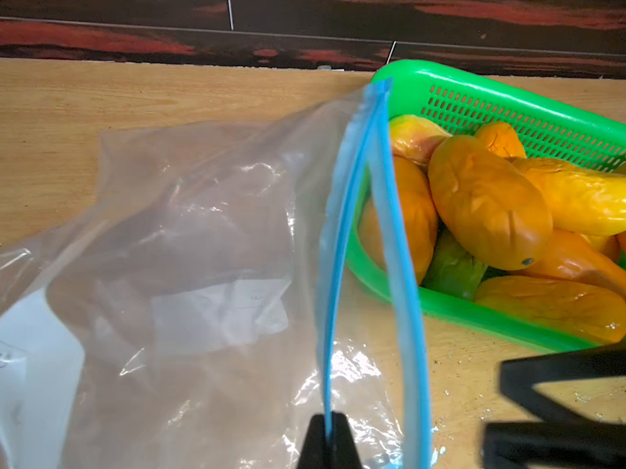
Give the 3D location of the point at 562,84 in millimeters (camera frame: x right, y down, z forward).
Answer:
(423, -238, 532)

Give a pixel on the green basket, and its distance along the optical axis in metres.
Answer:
[543, 108], 0.341 metres

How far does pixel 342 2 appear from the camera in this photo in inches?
15.74

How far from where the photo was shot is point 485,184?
0.248 m

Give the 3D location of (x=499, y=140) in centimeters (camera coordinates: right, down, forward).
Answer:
(19.5, -9.1, 32.8)

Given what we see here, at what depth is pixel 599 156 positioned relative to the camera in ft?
1.188

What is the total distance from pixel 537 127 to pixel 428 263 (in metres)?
0.220

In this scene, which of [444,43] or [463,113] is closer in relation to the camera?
[463,113]

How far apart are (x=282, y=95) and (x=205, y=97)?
0.097 metres

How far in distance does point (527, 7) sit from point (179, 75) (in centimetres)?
47.5

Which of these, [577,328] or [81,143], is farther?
[81,143]

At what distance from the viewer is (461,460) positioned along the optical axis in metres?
0.254

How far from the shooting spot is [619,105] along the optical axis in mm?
530

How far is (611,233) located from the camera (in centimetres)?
28.2

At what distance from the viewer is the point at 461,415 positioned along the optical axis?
270mm

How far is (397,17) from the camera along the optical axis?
1.388ft

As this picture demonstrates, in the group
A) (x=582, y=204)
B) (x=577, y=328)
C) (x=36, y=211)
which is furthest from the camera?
(x=36, y=211)

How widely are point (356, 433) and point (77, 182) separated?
349mm
